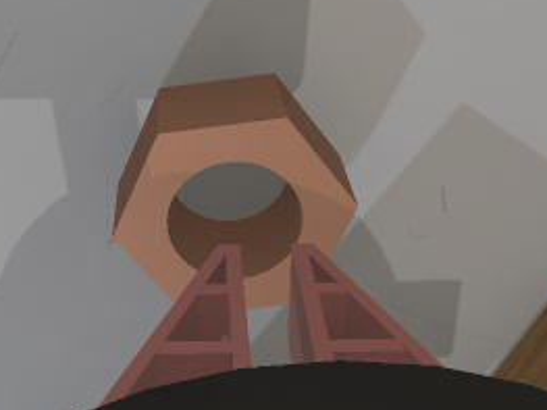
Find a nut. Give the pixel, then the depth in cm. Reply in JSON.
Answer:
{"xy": [217, 136], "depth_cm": 15.3}

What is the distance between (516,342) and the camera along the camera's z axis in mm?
209

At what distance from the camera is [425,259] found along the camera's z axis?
0.20 metres

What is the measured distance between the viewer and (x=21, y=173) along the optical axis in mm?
176

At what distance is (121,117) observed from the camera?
17.2cm
